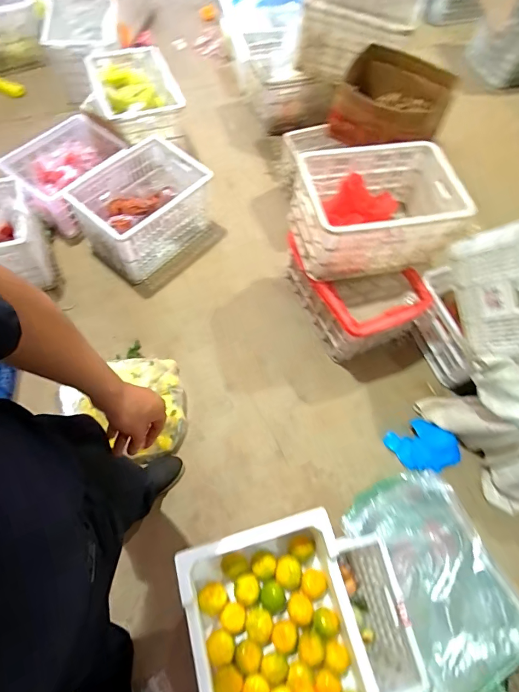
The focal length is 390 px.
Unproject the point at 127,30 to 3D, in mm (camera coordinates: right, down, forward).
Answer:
(-698, -1674, 2056)

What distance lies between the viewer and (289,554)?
92.7 centimetres

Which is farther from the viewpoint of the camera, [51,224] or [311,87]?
[311,87]

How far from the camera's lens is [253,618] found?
87.7 centimetres

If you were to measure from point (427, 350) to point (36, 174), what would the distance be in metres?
1.700

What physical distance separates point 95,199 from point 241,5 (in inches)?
60.73

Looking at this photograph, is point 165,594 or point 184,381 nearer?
point 165,594

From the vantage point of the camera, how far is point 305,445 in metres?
1.336

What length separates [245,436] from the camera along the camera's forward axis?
1377 mm

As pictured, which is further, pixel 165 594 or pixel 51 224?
pixel 51 224

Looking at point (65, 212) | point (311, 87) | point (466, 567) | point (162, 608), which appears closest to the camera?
point (162, 608)

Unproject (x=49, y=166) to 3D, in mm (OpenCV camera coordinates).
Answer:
(-856, -731, 1580)

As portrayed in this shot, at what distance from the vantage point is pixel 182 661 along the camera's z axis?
1.087 m

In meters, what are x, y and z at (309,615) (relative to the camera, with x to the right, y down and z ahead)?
(0.115, 0.616, 0.887)

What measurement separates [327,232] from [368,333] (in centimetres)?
38.0

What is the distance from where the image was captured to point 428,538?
1.253 metres

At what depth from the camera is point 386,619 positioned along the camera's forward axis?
40.58 inches

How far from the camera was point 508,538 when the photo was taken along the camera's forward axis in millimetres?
1273

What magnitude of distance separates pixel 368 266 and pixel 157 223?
0.797 metres

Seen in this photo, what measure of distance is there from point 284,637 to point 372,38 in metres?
2.156

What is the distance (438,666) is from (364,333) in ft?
3.218

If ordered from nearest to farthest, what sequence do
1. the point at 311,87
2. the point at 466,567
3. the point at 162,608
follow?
the point at 162,608 < the point at 466,567 < the point at 311,87

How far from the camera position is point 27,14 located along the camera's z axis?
6.023ft
